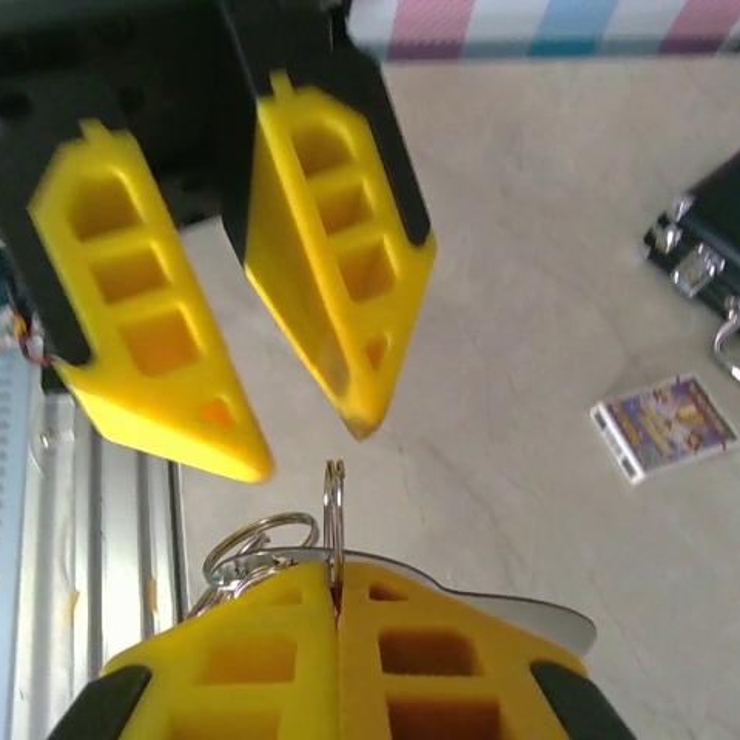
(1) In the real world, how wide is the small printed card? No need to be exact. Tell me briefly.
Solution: Maybe 58 millimeters.
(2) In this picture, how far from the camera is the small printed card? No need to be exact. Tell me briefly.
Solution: Roughly 427 millimeters from the viewpoint.
